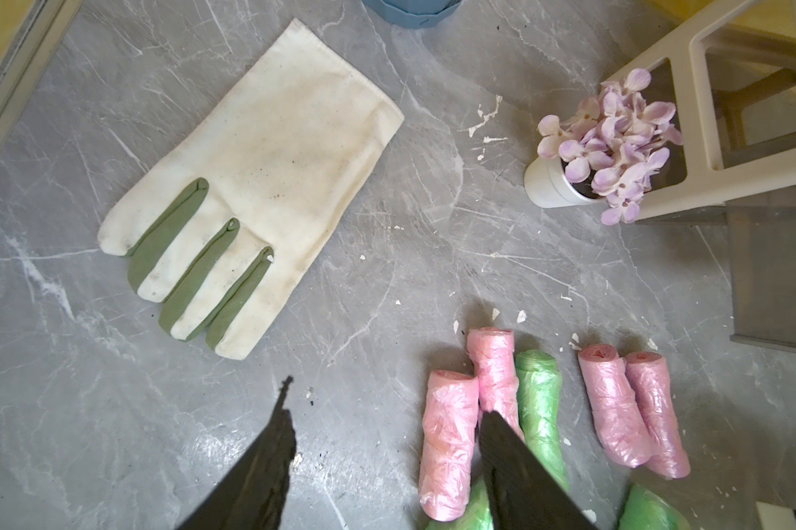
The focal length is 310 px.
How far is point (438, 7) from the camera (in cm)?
29.9
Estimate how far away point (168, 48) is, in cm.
26.0
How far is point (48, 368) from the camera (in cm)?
21.9
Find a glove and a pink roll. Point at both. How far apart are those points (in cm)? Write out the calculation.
Glove: pixel (224, 223), depth ≈ 24.5 cm
Pink roll: pixel (619, 426), depth ≈ 28.7 cm
Difference in the image plane ≈ 38.3 cm
Depth difference = 28.7 − 24.5 = 4.2 cm
Total distance = √(difference in the image plane² + depth difference²) = √(38.3² + 4.2²) = 38.5 cm
